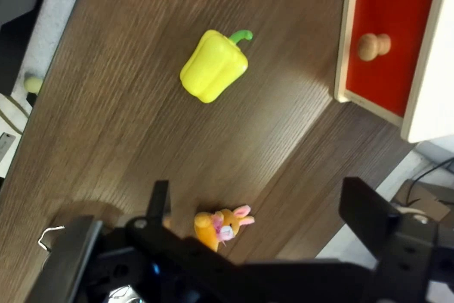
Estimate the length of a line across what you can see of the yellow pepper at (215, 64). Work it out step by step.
Real size ~ 6.7 cm
Endpoints: (196, 96), (237, 31)
Size in pixels = sqrt((237 - 196)**2 + (96 - 31)**2) = 77 px
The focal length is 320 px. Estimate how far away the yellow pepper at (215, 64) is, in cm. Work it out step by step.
Depth = focal length * real size / size in pixels = 320 * 6.7 / 77 = 27.8 cm
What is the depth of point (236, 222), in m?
0.404
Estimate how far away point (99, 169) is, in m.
0.340
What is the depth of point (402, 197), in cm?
118.3
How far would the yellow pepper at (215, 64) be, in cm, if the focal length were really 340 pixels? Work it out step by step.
Depth = focal length * real size / size in pixels = 340 * 6.7 / 77 = 29.6 cm
